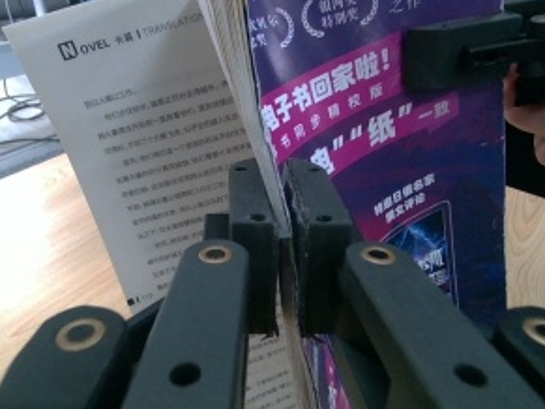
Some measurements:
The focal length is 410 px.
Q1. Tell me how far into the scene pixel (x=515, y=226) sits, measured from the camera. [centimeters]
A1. It's 44.1 cm away.

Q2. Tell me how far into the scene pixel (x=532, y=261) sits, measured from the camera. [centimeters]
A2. It's 39.5 cm away.

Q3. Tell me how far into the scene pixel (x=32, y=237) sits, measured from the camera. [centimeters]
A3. It's 36.6 cm away.

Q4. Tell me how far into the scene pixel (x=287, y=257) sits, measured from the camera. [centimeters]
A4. It's 9.5 cm away.

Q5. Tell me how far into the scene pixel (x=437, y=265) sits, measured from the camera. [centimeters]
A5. It's 19.2 cm away.

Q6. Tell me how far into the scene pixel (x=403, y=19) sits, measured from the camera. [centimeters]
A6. It's 15.3 cm away.

